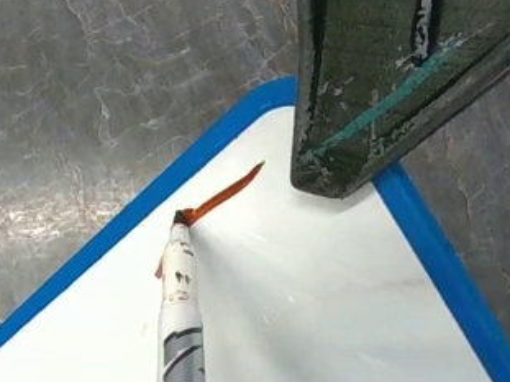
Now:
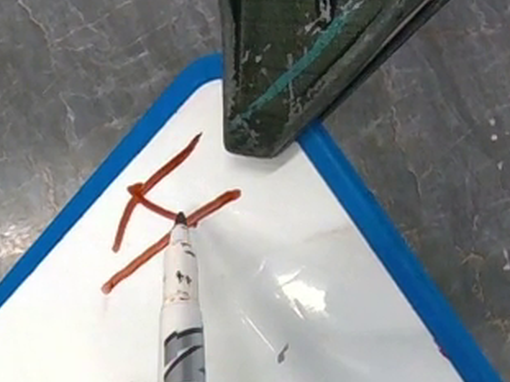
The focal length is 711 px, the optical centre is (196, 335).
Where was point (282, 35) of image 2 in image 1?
[369, 68]
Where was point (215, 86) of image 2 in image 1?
[284, 113]
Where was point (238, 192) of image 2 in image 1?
[302, 229]
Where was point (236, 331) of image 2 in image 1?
[285, 377]
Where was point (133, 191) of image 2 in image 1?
[183, 216]
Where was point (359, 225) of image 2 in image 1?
[435, 281]
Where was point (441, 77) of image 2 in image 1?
[500, 92]
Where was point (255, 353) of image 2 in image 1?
out of view
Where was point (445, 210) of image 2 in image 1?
[495, 234]
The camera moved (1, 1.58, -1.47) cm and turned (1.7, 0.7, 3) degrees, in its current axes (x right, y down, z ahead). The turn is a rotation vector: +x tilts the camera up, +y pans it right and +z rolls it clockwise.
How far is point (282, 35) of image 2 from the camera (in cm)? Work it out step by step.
Same point in image 1: (369, 68)
Lens distortion: small
With the camera's turn undone = (369, 68) rotated by (-1.7, -0.7, -3) degrees = (345, 84)
Shift in x = 345 - 282 = 63 px
Pixels from centre = 345 - 196 = 149 px
Depth = (focal length * move right - pixels from centre * move ahead) / shift = (711 * 1 - 149 * (-1.47)) / 63 = (711 - (-219.03)) / 63 = 930.03 / 63 = 14.8 cm
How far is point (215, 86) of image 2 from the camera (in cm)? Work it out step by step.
Same point in image 1: (284, 113)
Lens distortion: small
With the camera's turn undone = (284, 113) rotated by (-1.7, -0.7, -3) degrees = (263, 132)
Shift in x = 263 - 215 = 48 px
Pixels from centre = 263 - 196 = 67 px
Depth = (focal length * move right - pixels from centre * move ahead) / shift = (711 * 1 - 67 * (-1.47)) / 48 = (711 - (-98.49)) / 48 = 809.49 / 48 = 16.9 cm
